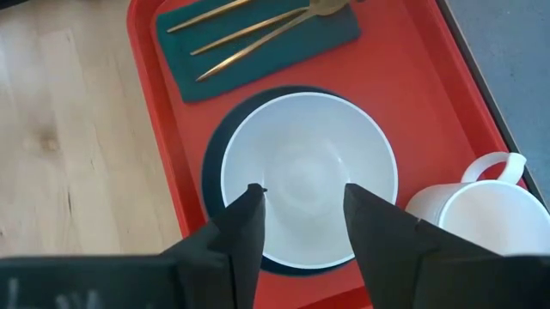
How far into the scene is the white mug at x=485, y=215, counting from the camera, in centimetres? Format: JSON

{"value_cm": 21.6}

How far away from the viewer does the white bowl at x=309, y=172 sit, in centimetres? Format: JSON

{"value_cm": 29.5}

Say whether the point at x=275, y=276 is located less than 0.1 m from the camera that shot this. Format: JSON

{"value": false}

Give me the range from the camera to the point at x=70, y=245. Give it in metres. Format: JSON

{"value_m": 0.327}

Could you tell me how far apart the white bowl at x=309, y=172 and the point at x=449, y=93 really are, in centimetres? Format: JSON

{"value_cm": 19.3}

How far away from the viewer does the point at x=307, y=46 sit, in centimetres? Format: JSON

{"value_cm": 33.9}

